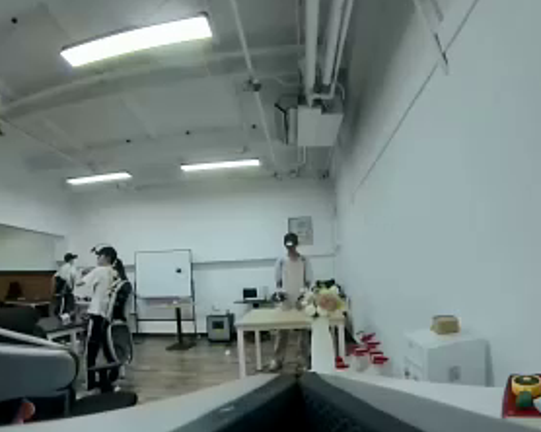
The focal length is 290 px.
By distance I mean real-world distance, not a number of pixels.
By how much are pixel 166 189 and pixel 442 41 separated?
226.27 inches

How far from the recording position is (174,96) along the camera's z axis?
12.587 feet

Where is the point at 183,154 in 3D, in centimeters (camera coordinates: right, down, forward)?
(-154.5, -109.1, 515.7)

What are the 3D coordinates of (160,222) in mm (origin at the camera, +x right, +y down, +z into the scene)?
(-2282, 131, 5987)

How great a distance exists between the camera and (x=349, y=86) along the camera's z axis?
3279mm

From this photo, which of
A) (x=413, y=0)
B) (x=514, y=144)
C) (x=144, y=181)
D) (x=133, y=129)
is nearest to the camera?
(x=514, y=144)

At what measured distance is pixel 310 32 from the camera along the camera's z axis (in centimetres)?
193.7

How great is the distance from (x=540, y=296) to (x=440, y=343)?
1.470 ft

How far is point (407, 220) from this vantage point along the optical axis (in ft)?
6.413

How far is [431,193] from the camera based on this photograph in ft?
5.117

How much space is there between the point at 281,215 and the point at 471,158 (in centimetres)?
485.9

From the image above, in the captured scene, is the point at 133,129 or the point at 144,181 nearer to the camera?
the point at 133,129

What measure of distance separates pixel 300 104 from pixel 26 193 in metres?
5.620

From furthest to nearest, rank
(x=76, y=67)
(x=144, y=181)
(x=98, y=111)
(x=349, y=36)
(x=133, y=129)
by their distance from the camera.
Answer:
(x=144, y=181) > (x=133, y=129) > (x=98, y=111) > (x=76, y=67) > (x=349, y=36)

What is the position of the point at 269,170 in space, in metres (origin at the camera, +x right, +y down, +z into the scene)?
(-0.027, -0.916, 5.864)

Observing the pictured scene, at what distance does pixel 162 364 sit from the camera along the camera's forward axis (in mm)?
3907

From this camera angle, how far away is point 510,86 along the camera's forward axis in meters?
0.800

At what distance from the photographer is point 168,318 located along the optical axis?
5.684 meters

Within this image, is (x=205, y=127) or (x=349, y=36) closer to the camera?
(x=349, y=36)

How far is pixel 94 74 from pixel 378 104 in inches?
131.85

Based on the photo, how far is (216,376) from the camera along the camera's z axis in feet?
11.060

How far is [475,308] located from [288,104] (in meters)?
2.856
